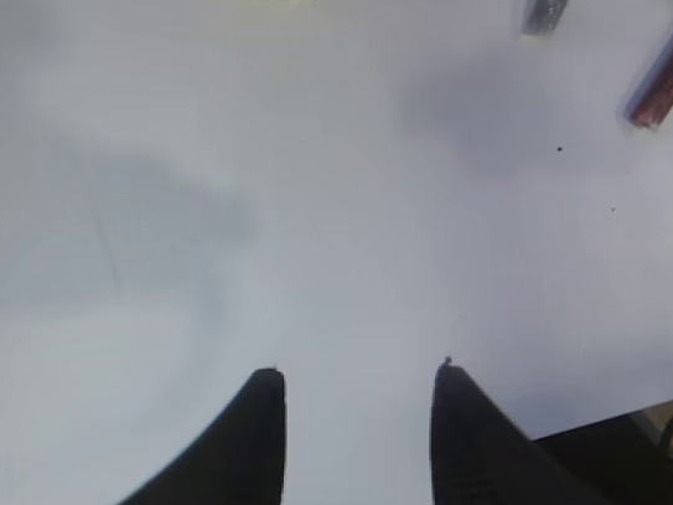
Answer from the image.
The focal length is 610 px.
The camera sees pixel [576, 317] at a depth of 31.0 cm.
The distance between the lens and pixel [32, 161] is 28.0 cm.
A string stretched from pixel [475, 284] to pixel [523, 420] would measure 7.3 cm.
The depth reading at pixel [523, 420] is 30.9 cm.
